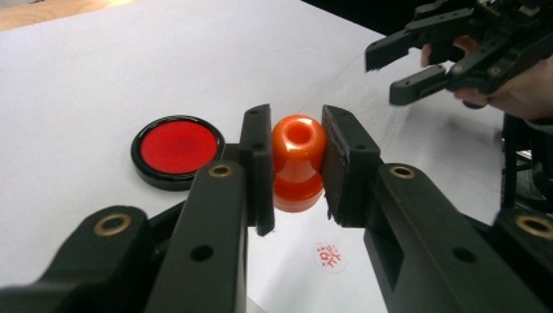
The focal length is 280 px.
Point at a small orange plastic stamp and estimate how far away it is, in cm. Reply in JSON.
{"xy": [298, 132], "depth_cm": 10.2}
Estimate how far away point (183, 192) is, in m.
0.202
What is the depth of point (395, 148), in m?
0.277
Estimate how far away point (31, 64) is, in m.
0.263
